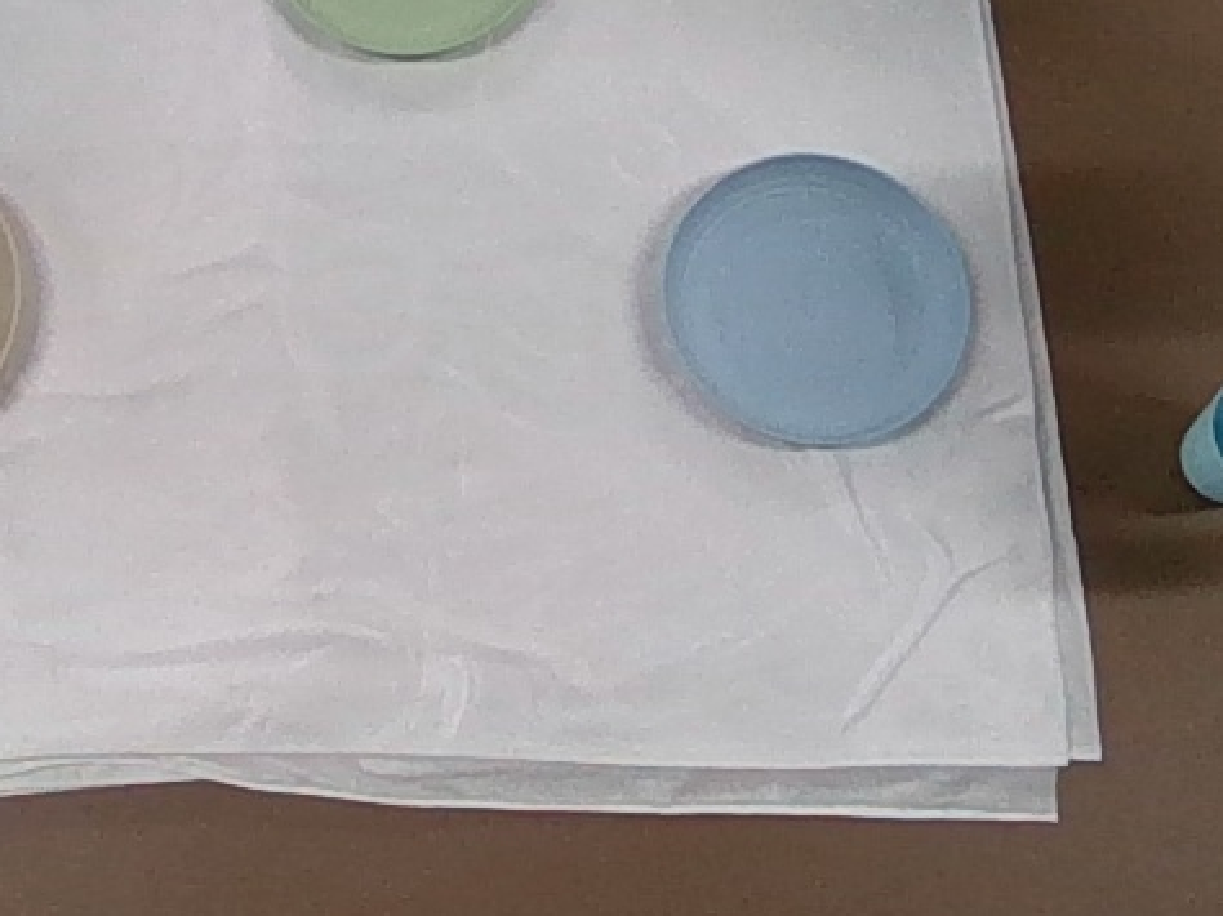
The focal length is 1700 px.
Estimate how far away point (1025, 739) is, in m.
1.01
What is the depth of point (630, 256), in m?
1.13
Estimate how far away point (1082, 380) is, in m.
1.09
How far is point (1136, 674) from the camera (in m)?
1.03
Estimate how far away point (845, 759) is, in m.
1.01
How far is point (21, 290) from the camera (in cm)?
111.6
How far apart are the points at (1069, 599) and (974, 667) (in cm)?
7.6
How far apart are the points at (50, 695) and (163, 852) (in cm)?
11.5
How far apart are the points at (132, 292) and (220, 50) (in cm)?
18.5
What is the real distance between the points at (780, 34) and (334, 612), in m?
0.50
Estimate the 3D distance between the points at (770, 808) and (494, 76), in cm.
50.8
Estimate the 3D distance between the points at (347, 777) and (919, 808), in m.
0.34
